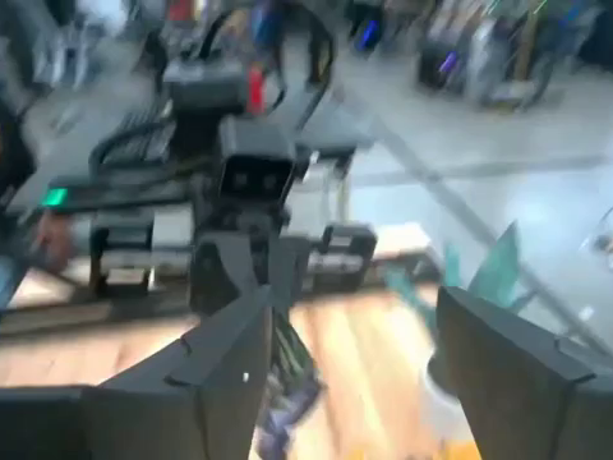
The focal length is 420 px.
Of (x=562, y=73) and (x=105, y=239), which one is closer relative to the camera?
(x=105, y=239)

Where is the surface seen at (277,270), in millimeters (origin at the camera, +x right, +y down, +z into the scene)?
(-16, 23, 242)

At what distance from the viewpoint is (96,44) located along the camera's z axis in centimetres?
370.6

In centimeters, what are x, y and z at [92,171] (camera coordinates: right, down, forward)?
(-45.8, -12.5, 89.9)

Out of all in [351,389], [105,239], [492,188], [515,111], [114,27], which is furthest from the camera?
[515,111]

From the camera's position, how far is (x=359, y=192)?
2765 millimetres

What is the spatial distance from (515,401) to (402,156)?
3.255 meters

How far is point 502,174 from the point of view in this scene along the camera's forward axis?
2.940 metres

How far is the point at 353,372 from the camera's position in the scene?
564 mm

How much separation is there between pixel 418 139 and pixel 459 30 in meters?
1.428

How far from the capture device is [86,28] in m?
3.627

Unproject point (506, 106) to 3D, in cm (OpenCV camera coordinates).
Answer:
(197.4, -121.4, 400.1)

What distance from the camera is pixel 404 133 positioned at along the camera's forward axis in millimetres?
3554

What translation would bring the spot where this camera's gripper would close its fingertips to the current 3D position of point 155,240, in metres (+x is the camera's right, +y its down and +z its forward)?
(-0.107, -0.012, 0.148)

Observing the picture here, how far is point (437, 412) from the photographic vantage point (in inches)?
18.49

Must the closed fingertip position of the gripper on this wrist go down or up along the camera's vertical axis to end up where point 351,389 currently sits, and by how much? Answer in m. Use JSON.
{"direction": "down", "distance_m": 0.191}

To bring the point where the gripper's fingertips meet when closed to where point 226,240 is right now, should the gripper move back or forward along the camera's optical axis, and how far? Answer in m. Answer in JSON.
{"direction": "forward", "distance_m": 0.133}

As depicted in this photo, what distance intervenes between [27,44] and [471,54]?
12.754 feet

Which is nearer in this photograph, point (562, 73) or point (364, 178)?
point (364, 178)

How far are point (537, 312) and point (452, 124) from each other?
2.345 m

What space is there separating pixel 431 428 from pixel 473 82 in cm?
423.4

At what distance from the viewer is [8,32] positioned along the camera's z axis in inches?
126.66

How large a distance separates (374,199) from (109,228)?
8.174 ft

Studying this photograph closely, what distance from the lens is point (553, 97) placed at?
4.272 metres

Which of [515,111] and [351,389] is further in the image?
[515,111]

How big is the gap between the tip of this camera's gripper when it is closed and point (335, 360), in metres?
0.501

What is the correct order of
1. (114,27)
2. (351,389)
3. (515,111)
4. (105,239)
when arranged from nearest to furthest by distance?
(105,239) < (351,389) < (114,27) < (515,111)
